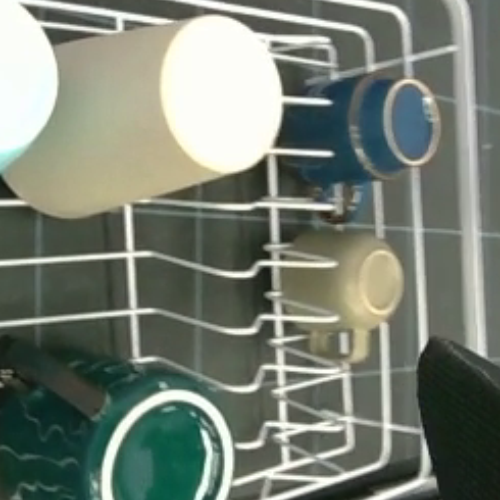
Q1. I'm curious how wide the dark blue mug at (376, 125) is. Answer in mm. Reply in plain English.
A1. It measures about 88 mm.

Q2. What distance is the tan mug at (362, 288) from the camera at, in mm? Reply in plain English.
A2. That's 470 mm.

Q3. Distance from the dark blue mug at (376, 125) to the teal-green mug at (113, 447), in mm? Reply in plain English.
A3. Just about 234 mm.

